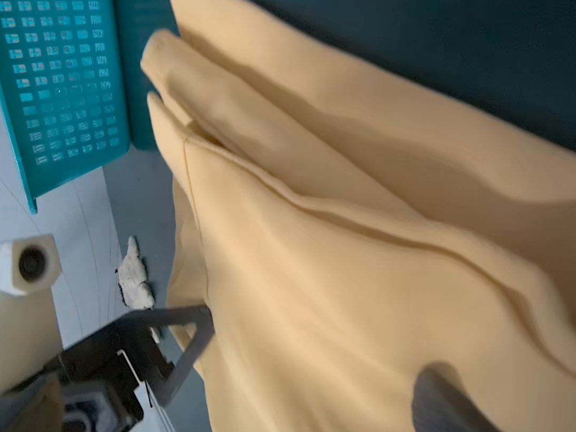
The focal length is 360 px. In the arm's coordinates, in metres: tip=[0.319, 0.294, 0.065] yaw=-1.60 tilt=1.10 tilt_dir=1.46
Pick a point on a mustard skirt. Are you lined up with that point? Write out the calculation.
Mustard skirt: at (375, 268)
Going straight down, the gripper lands at: (360, 331)
Error right in the picture ≈ 0.002 m
Error up in the picture ≈ 0.024 m
Picture right, in the arm's axes = (cos(yaw), sin(yaw)) = (cos(-1.60), sin(-1.60)) = (-0.029, -1.000)
Picture up, in the arm's axes = (-sin(yaw), cos(yaw)) = (1.000, -0.029)
Move = error right × picture right + error up × picture up = 0.002 × (-0.029, -1.000) + 0.024 × (1.000, -0.029) = (0.024, -0.003) m
New position = tip + move = (0.319, 0.294) + (0.024, -0.003) = (0.343, 0.291) m
Distance to move = √(0.024² + (-0.003)²) = 0.024 m
Lined up (within 0.02 m)? 0.024 ≥ 0.02, so no
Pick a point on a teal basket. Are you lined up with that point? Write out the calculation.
Teal basket: at (54, 46)
Going straight down, the gripper lands at: (360, 331)
Error right in the picture ≈ -0.282 m
Error up in the picture ≈ 0.071 m
Picture right, in the arm's axes = (cos(yaw), sin(yaw)) = (cos(-1.60), sin(-1.60)) = (-0.029, -1.000)
Picture up, in the arm's axes = (-sin(yaw), cos(yaw)) = (1.000, -0.029)
Move = error right × picture right + error up × picture up = -0.282 × (-0.029, -1.000) + 0.071 × (1.000, -0.029) = (0.079, 0.280) m
New position = tip + move = (0.319, 0.294) + (0.079, 0.280) = (0.398, 0.574) m
Distance to move = √(0.079² + 0.280²) = 0.291 m
Lined up (within 0.02 m)? 0.291 ≥ 0.02, so no
